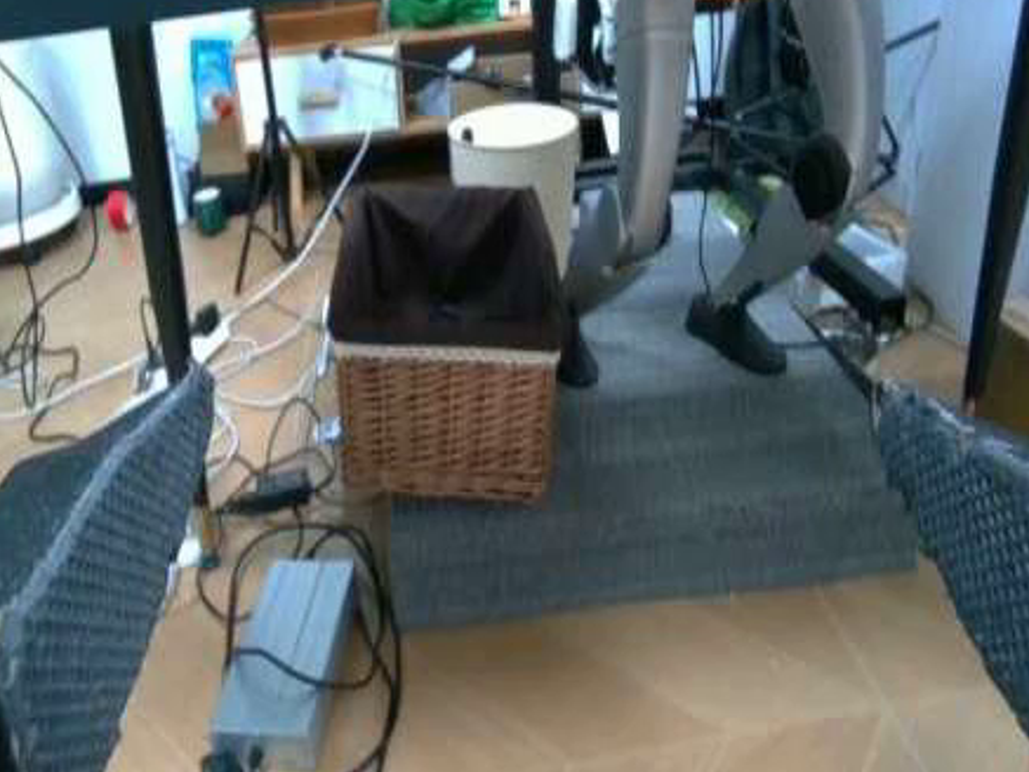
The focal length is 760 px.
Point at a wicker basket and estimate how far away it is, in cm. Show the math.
Location: (443, 420)
Edges: (341, 417), (553, 427)
Size in the image = √((553 - 341)² + (427 - 417)²) = 212 px
Physical size ≈ 29.3 cm
Depth = focal length × physical size / size in the image = 760 × 29.3 / 212 = 105.0 cm
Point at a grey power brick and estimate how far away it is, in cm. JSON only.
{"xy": [269, 709], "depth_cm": 96.1}
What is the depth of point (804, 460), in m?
1.132
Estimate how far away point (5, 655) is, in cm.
6.8
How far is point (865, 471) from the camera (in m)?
1.092
